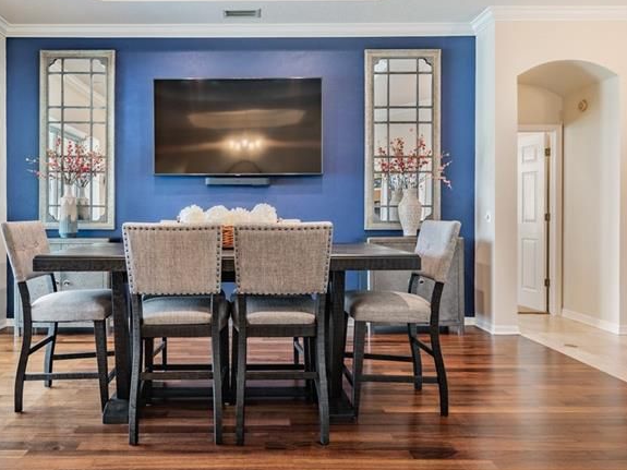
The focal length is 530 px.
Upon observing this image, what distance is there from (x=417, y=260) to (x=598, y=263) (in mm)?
3571

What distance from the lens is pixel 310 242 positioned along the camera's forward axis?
2.29 metres

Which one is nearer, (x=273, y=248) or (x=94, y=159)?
(x=273, y=248)

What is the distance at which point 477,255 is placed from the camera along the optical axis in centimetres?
508

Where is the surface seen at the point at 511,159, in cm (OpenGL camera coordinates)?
(171, 66, -488)

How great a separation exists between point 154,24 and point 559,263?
15.8 feet

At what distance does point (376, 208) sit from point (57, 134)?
308 centimetres

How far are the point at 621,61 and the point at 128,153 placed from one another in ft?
14.6

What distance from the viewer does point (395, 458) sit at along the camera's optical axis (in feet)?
7.31

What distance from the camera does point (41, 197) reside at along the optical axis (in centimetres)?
466

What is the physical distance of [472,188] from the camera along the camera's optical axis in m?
5.18

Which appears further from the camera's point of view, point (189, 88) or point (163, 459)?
point (189, 88)

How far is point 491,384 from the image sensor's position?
332cm

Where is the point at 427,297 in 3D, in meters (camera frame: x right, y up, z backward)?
(0.97, -0.54, -4.75)

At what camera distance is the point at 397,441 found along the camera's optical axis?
2413 millimetres

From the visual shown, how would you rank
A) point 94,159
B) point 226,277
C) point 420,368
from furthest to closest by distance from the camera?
point 94,159
point 420,368
point 226,277

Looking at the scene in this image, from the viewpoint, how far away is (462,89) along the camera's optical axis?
5167 millimetres

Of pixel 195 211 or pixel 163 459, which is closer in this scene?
pixel 163 459

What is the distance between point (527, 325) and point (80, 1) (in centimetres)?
496

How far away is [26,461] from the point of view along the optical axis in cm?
202

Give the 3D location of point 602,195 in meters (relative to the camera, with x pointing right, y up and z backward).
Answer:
(2.65, 0.36, -5.29)

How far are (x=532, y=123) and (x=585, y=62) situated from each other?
1.10m

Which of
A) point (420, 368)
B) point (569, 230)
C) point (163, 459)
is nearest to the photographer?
point (163, 459)
